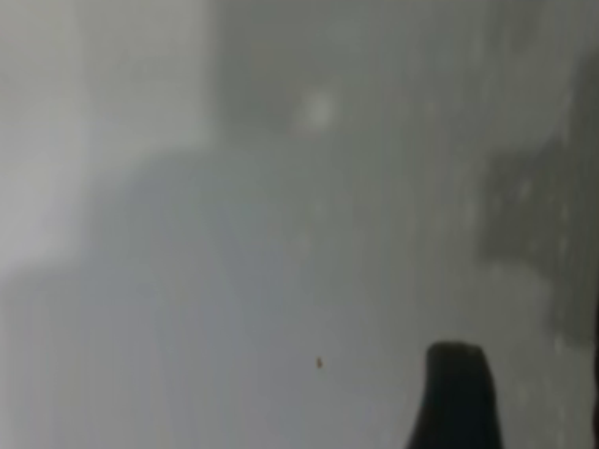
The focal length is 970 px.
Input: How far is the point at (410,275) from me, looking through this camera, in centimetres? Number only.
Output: 19.5
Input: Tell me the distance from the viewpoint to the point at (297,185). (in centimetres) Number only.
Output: 18.9
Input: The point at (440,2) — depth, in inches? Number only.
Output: 7.2
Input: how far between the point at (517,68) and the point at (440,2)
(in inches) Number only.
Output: 0.8
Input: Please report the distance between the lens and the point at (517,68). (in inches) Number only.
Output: 7.3
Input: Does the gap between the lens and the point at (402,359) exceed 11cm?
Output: yep
